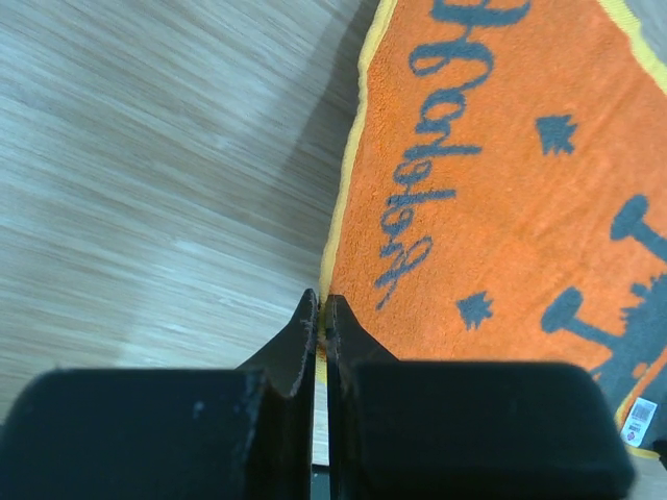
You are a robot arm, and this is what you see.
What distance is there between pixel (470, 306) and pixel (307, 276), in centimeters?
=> 11.7
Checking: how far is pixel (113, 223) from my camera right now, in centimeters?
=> 17.9
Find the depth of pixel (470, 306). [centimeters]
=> 27.0
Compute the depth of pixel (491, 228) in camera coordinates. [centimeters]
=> 25.1
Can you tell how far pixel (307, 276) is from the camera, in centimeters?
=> 22.4
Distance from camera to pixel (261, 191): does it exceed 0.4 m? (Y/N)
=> N
